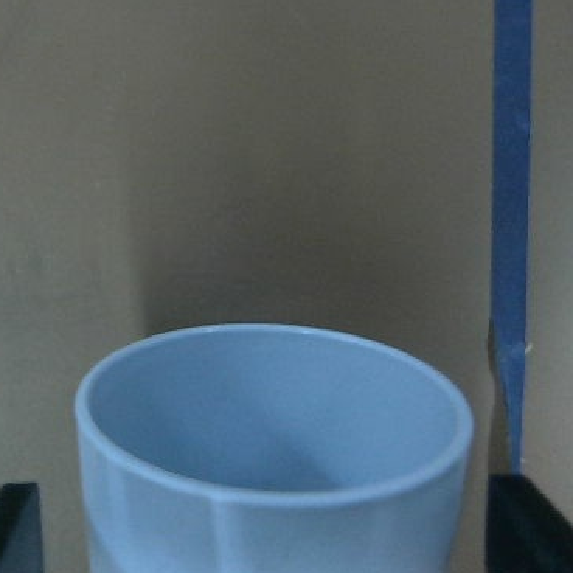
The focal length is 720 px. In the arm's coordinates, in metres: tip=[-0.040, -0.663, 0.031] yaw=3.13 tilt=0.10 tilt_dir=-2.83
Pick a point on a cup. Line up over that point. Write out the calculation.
Cup: at (269, 465)
Spot straight below the gripper: (245, 459)
Error right in the image ≈ 0.006 m
Error up in the image ≈ -0.001 m
Image right, in the arm's axes = (cos(yaw), sin(yaw)) = (cos(3.13), sin(3.13)) = (-1.000, 0.012)
Image up, in the arm's axes = (-sin(yaw), cos(yaw)) = (-0.012, -1.000)
Move = error right × image right + error up × image up = 0.006 × (-1.000, 0.012) + (-0.001) × (-0.012, -1.000) = (-0.006, 0.001) m
Target = tip + move = (-0.040, -0.663) + (-0.006, 0.001) = (-0.046, -0.662) m
Distance to move = √((-0.006)² + 0.001²) = 0.006 m
Already lined up (within 0.02 m)? 0.006 < 0.02, so yes
